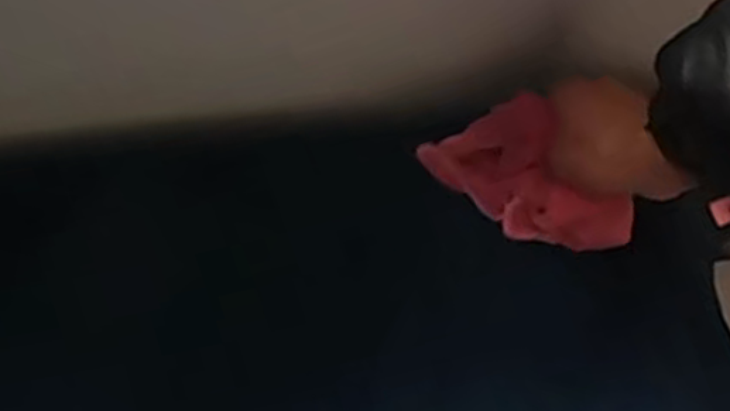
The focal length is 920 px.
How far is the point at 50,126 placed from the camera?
2.215 ft

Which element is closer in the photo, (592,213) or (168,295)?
(592,213)

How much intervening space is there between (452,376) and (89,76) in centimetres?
32.9

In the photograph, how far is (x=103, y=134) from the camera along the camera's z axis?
2.258 feet

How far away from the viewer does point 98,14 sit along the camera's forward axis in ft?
1.891

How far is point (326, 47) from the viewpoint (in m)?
0.609

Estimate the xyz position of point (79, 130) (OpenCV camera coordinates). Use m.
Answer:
(-0.215, -0.056, 0.686)

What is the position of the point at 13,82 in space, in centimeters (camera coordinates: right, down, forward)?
(-24.3, -8.5, 62.6)

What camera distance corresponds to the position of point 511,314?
66.5 centimetres

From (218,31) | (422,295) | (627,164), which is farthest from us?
(422,295)

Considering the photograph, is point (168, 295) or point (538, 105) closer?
point (538, 105)

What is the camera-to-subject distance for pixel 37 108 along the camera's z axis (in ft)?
2.146

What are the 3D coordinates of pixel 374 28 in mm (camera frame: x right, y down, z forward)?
(6, -114, 596)

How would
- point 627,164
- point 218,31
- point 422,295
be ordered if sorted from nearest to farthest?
point 627,164 < point 218,31 < point 422,295

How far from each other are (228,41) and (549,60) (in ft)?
0.710

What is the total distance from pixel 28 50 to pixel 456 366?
14.40 inches

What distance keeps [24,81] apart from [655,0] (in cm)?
42.4

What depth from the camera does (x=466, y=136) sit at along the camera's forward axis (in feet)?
2.120

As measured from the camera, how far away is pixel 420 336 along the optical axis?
0.678 meters

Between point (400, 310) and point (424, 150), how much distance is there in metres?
0.126

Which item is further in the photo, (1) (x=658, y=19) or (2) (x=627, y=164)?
(1) (x=658, y=19)

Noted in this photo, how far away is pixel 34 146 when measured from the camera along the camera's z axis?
2.278 feet

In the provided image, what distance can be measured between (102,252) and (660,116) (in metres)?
0.425
